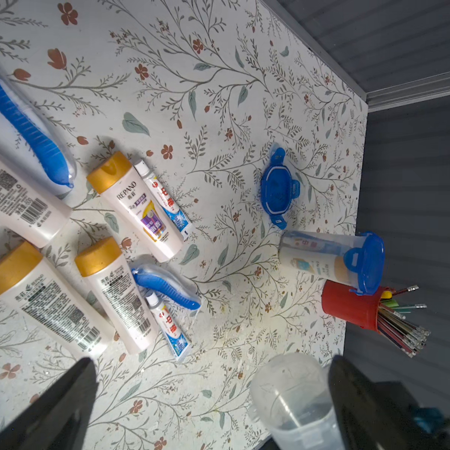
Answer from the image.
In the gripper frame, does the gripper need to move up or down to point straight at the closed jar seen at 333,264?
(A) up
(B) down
B
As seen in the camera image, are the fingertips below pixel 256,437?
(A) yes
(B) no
B
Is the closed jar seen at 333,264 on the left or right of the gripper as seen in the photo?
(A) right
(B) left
A
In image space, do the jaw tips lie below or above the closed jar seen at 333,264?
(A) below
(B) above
A
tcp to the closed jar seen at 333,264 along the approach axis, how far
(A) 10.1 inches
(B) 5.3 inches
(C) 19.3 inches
A
